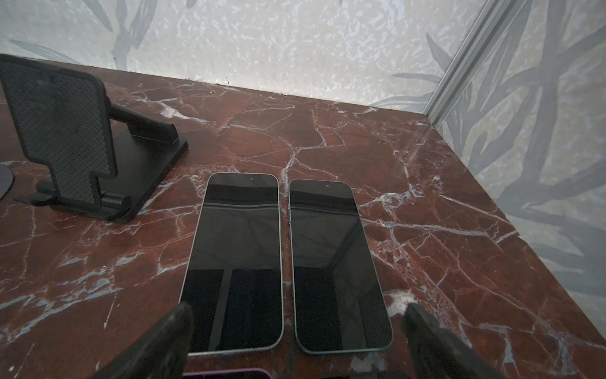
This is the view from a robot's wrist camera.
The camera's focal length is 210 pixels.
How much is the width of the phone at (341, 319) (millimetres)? 70 millimetres
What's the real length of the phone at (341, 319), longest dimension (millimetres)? 145 millimetres
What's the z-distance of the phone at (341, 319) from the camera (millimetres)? 154 millimetres
